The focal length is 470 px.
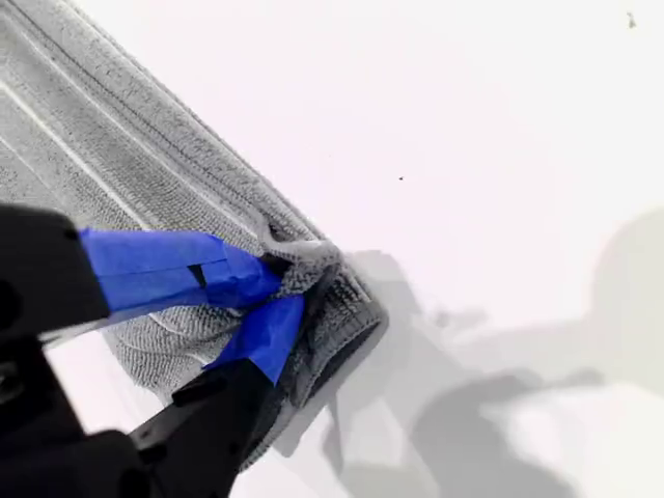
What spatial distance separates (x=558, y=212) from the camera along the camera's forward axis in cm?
12.0

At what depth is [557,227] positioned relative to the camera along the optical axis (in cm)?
12.1

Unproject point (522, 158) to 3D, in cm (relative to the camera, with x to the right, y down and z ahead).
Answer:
(4.8, -2.3, 12.1)

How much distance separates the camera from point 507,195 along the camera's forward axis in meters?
0.125

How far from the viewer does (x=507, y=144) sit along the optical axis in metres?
0.122

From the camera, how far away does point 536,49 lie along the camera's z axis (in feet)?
0.370

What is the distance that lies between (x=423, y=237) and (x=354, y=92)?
4.7 centimetres

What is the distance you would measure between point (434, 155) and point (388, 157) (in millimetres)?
14

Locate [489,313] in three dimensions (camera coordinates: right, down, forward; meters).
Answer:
(0.045, 0.019, 0.136)

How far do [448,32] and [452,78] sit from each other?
11mm

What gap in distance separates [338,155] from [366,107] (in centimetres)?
1.7

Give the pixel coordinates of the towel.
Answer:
(93, 114)

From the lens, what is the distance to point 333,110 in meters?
0.143

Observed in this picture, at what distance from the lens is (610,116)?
0.110 m

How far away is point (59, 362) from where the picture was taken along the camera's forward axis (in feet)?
0.791
